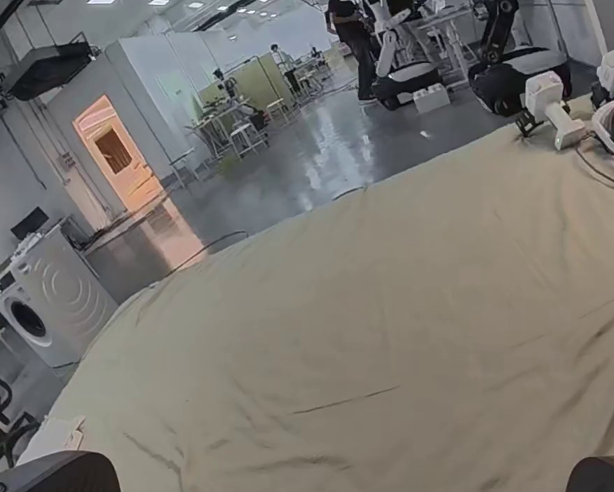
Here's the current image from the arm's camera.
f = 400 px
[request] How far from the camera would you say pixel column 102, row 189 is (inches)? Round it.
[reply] 300 inches
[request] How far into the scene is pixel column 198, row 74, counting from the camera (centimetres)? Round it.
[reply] 742 centimetres
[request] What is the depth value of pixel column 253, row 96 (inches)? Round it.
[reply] 276 inches
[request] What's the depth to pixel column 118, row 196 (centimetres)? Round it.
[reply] 768 centimetres
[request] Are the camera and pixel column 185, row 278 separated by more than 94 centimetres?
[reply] yes
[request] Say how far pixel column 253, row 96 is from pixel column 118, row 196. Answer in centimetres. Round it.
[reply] 343 centimetres
